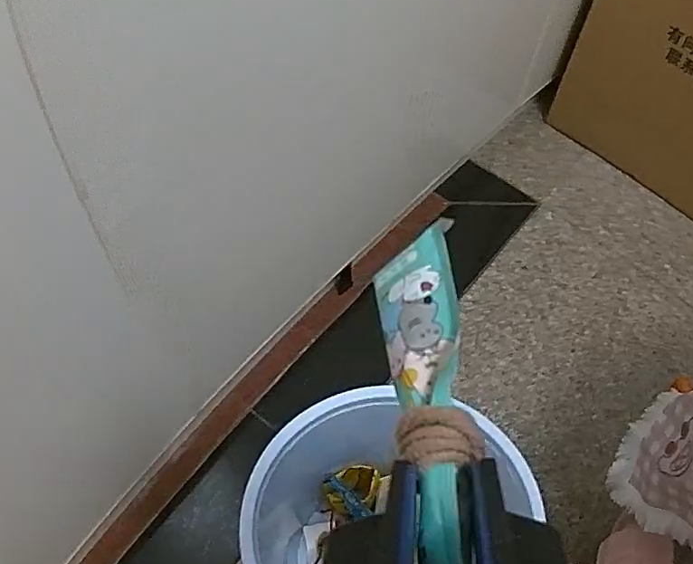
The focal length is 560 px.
the spot at pixel (531, 239) depth value:
0.901 m.
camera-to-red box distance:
Red box not visible.
the spot at pixel (526, 356) camera depth:
0.781 m.
long teal snack wrapper (x, y):
(422, 322)
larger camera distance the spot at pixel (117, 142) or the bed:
Not in view.
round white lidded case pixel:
Not in frame.
